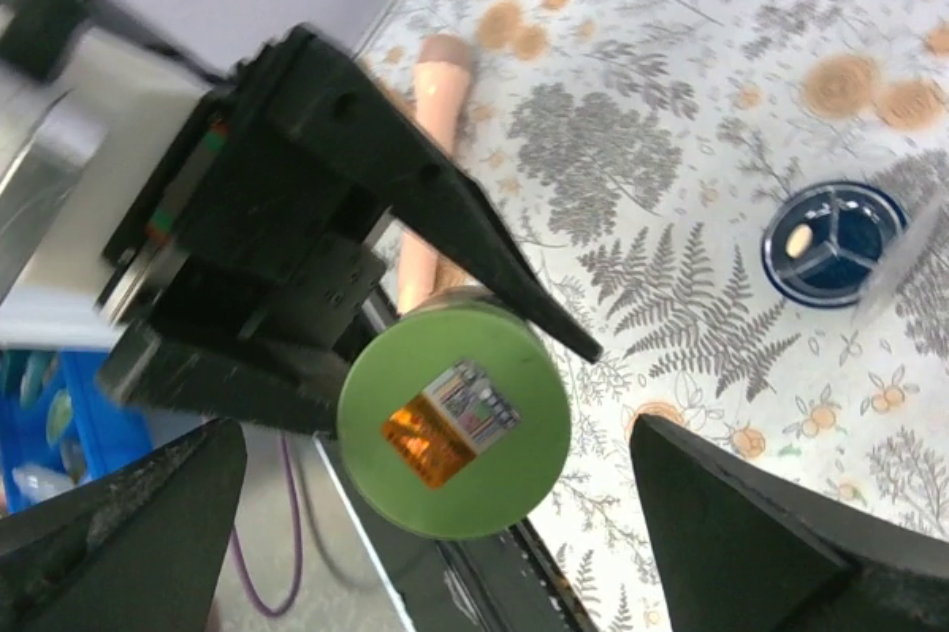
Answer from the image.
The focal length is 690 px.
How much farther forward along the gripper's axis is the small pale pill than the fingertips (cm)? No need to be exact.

22 centimetres

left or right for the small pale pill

right

